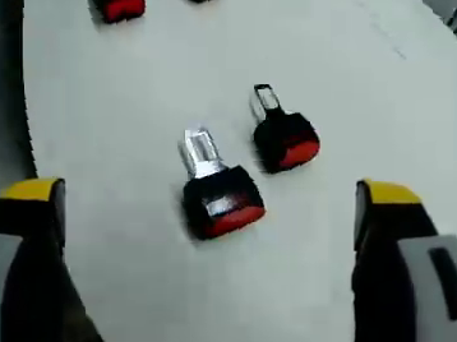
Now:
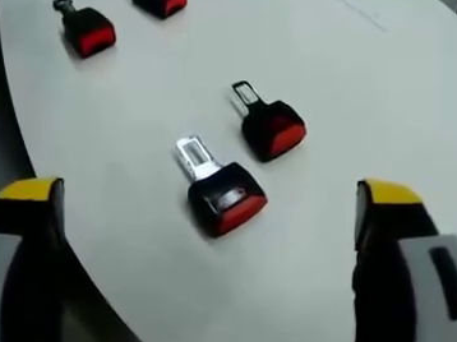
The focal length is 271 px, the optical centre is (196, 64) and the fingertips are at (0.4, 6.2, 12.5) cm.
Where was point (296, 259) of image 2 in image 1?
[290, 274]
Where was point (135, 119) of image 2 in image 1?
[149, 102]
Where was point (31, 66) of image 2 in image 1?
[53, 21]
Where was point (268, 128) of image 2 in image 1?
[282, 138]
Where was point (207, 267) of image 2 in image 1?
[191, 271]
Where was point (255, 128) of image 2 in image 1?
[269, 136]
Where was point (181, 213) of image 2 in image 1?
[173, 209]
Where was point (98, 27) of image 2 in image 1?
out of view
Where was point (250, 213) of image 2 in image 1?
[246, 222]
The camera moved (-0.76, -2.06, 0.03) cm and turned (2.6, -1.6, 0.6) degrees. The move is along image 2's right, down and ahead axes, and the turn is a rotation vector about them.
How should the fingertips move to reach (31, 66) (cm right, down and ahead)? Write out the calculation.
In image 1: (53, 21)
Lens distortion: too large to triangulate
Estimated depth ≈ 28.1 cm
Right of the camera ≈ -19.8 cm
Down from the camera ≈ 0.3 cm
Offset = (right, down, depth) − fingertips = (-19.8, 0.3, 28.1) − (0.4, 6.2, 12.5) = (-20.2, -5.9, 15.6) cm
Is that point where the fingertips would close? no
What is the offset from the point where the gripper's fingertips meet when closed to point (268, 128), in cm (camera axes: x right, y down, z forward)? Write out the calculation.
In image 1: (282, 138)
Lens distortion: too large to triangulate
Estimated depth ≈ 22.9 cm
Right of the camera ≈ 6.4 cm
Down from the camera ≈ 5.6 cm
Offset = (right, down, depth) − fingertips = (6.4, 5.6, 22.9) − (0.4, 6.2, 12.5) = (6.0, -0.6, 10.4) cm
Is that point where the fingertips would close? no
